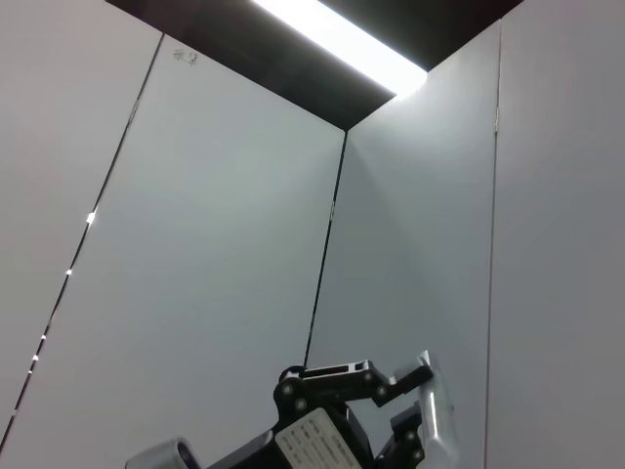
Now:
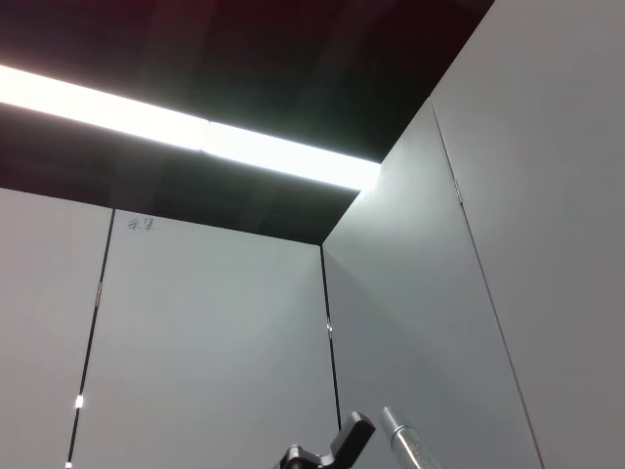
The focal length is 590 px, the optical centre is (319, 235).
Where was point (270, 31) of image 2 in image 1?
out of view
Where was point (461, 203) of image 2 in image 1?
[496, 133]
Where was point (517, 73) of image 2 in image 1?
[594, 26]
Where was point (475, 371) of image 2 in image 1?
[455, 284]
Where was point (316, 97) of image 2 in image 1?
out of view
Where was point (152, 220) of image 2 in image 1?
[197, 56]
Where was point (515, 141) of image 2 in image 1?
[568, 91]
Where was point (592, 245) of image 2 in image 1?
[601, 208]
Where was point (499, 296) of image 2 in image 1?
[501, 227]
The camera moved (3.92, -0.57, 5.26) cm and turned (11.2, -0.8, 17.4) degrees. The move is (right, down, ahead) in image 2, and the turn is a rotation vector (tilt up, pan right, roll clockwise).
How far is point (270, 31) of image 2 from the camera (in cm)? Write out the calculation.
Same point in image 1: out of view, so can't triangulate
Estimated depth ~ 264.3 cm
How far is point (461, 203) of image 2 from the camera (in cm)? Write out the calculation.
Same point in image 1: (496, 133)
Lens distortion: small
Without the rotation = (496, 133) rotated by (-11.2, 0.8, -17.4) degrees = (480, 199)
Disparity in x = 480 - 461 = 19 px
Pixels from centre = 480 - 319 = 161 px
Depth = (focal length * move right - pixels from centre * move ahead) / disparity = (590 * 3.92 - 161 * 5.26) / 19 = (2312.8 - 846.86) / 19 = 1465.94 / 19 = 77.2 cm
